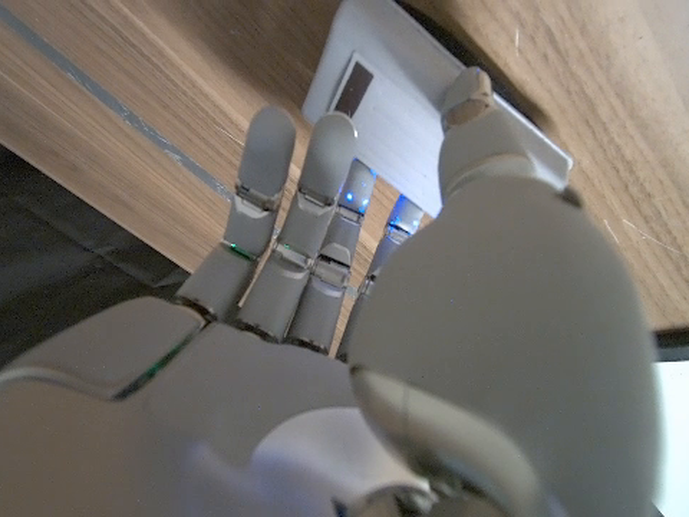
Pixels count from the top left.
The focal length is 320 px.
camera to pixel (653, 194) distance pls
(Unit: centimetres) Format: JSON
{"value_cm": 15.3}
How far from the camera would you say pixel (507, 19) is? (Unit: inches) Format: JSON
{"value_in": 4.9}
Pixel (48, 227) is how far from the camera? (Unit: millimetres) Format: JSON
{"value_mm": 403}
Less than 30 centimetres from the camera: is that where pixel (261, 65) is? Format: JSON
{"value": true}
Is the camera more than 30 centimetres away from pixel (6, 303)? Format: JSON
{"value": true}
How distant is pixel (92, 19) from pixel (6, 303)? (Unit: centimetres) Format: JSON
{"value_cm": 34.6}
